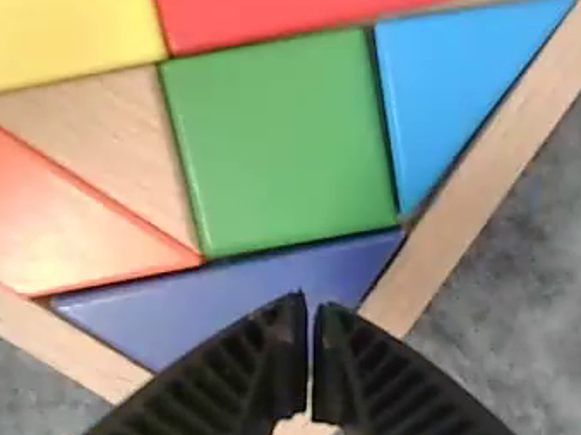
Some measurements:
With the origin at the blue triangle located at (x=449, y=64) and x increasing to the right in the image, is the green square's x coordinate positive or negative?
negative
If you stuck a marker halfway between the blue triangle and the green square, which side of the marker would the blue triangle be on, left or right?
right
